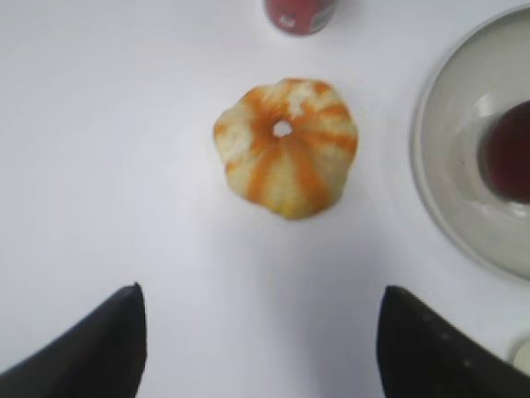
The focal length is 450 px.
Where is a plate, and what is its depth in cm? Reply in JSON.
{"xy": [443, 196], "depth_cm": 32.6}
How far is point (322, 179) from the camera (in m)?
0.294
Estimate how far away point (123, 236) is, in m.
0.343
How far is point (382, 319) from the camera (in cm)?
11.6
